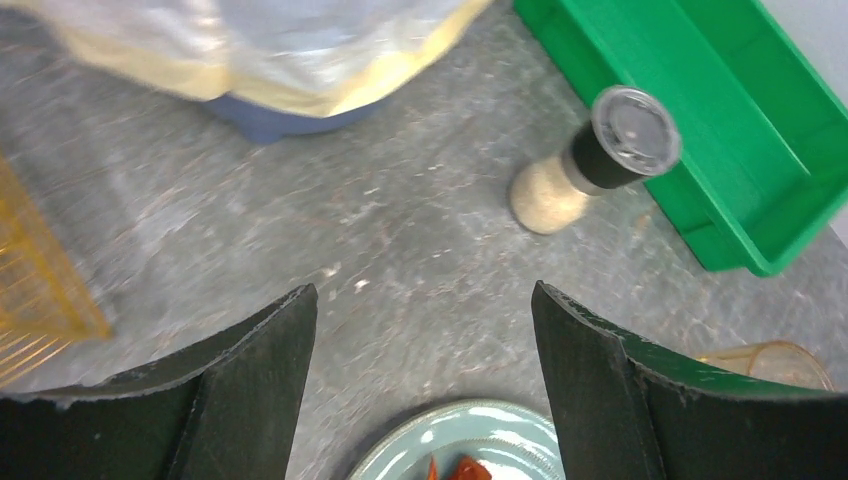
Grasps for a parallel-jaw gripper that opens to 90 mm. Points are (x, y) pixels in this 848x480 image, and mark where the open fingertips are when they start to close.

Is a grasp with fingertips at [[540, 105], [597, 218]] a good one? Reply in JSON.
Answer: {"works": false, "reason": "slips"}

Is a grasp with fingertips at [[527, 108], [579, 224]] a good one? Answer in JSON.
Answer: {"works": false, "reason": "misses"}

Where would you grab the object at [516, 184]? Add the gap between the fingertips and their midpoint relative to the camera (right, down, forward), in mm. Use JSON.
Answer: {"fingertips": [[570, 101], [647, 200]], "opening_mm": 86, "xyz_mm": [123, -62, 296]}

